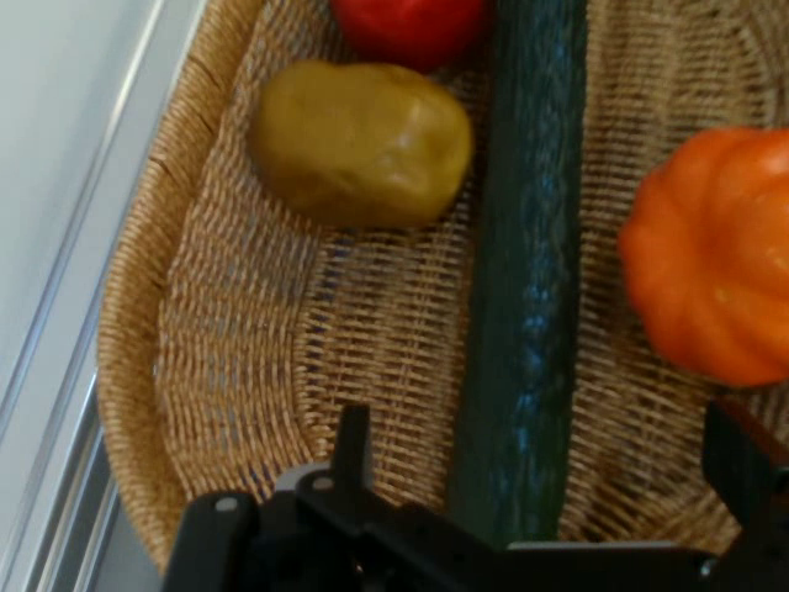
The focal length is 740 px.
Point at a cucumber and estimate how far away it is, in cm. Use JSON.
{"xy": [530, 247], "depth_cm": 25.4}
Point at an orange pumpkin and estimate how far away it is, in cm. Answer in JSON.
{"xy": [715, 253], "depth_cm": 22.2}
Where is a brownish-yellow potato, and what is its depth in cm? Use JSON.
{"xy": [364, 141], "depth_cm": 27.3}
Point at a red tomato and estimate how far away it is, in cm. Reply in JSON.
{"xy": [407, 25], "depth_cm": 28.8}
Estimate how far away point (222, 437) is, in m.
0.28
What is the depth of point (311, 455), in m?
0.29
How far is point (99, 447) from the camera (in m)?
0.34
